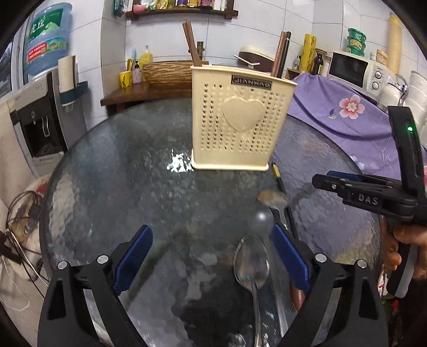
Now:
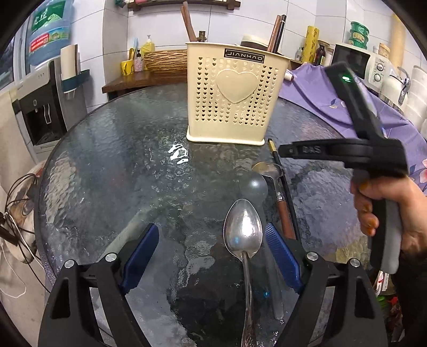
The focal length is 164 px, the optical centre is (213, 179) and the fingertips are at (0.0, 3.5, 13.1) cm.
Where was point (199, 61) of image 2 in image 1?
[205, 88]
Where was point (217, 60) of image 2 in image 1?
[224, 87]
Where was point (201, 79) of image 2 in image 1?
[206, 108]
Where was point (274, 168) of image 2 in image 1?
[279, 197]
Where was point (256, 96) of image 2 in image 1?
[262, 123]
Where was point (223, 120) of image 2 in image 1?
[228, 147]
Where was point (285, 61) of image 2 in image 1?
[292, 87]
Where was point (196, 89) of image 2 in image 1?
[201, 118]
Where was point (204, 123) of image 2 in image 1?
[209, 150]
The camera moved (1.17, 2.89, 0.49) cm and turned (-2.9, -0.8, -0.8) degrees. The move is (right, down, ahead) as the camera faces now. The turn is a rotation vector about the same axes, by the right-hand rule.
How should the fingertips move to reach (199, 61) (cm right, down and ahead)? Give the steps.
Match in image 1: (205, 88)
Lens distortion: too large to triangulate
Depth by eye ~ 16.6 cm
Right of the camera ~ -1.7 cm
Down from the camera ~ -14.8 cm
Offset = (right, down, depth) - fingertips = (-1.7, -14.8, 16.6) - (0.0, 3.5, 13.1) = (-1.7, -18.3, 3.5) cm
Between the fingers? no
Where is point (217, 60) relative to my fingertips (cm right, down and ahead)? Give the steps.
Match in image 1: (224, 87)
Lens distortion: too large to triangulate
Depth by eye ~ 16.6 cm
Right of the camera ~ 0.6 cm
Down from the camera ~ -14.9 cm
Offset = (right, down, depth) - fingertips = (0.6, -14.9, 16.6) - (0.0, 3.5, 13.1) = (0.6, -18.4, 3.5) cm
Between the fingers? no
